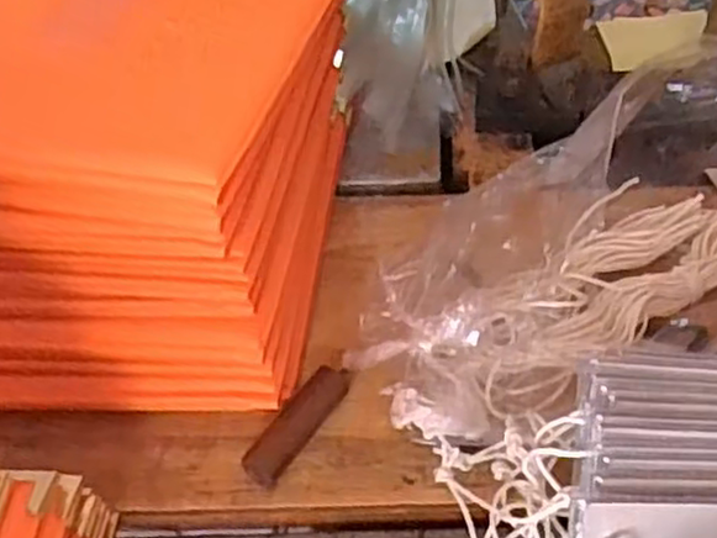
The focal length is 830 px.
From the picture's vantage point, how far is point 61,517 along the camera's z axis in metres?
0.348

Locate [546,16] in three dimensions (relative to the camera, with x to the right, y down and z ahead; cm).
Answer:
(12.9, -17.4, 56.0)

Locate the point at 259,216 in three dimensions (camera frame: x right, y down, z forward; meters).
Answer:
(-0.044, -0.024, 0.386)

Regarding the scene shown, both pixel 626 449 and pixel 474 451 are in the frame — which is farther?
pixel 474 451

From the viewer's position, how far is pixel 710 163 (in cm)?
53.9

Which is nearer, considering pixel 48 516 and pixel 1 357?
pixel 48 516

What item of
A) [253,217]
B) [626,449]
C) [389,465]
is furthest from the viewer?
[389,465]

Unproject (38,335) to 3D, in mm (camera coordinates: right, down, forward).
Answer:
(-148, 31, 406)

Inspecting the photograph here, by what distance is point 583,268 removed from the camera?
18.34 inches

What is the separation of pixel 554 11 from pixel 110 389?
37.4 centimetres

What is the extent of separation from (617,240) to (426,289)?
5.39 inches

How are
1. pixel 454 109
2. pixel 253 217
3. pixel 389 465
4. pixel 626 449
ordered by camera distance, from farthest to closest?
pixel 454 109
pixel 389 465
pixel 253 217
pixel 626 449

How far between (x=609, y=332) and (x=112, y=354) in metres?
0.252

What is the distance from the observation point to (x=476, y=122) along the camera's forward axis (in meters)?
0.588

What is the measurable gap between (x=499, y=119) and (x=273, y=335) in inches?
10.24

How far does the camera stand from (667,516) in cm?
30.5

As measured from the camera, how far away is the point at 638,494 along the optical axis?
0.307m

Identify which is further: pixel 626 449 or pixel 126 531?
pixel 126 531

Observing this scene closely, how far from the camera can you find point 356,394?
0.445 metres

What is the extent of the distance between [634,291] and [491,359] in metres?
0.095

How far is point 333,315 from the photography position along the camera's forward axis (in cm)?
49.6

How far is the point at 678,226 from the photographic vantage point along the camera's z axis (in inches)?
18.75

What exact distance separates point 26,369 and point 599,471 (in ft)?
0.876
